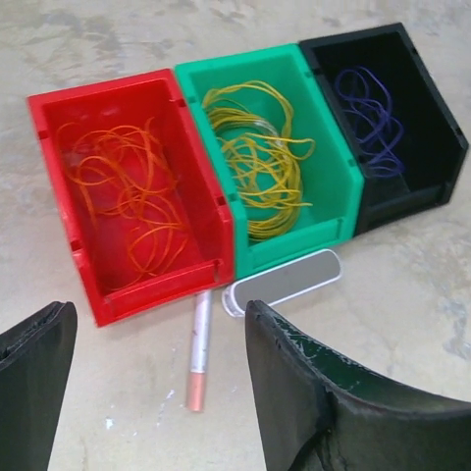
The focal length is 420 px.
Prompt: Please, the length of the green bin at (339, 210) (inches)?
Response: About 7.2 inches

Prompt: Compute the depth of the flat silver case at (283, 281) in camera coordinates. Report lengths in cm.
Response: About 35.8 centimeters

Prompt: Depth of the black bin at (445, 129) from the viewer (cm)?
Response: About 39.0 centimeters

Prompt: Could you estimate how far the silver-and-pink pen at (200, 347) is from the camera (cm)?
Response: About 35.9 centimeters

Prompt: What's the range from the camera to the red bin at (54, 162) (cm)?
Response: About 30.9 centimeters

